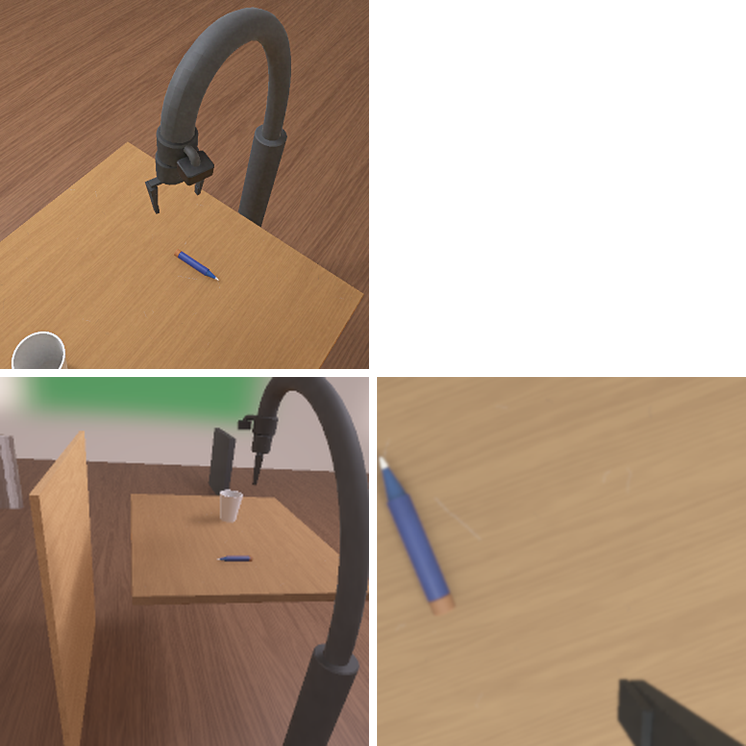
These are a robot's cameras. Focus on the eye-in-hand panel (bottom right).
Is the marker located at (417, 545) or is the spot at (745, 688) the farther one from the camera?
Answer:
Looks like the spot at (745, 688).
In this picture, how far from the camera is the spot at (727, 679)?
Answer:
Roughly 41.8 cm.
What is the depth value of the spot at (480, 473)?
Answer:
Roughly 37.2 cm from the viewpoint.
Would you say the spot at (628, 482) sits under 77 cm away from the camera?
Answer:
yep
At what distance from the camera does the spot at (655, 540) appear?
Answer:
39.7 cm or so.
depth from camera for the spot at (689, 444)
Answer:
I'd estimate 39.2 cm.
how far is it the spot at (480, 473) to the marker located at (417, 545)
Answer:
Around 6.7 cm, point to point.
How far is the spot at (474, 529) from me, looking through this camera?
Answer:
Roughly 37.6 cm from the viewpoint.
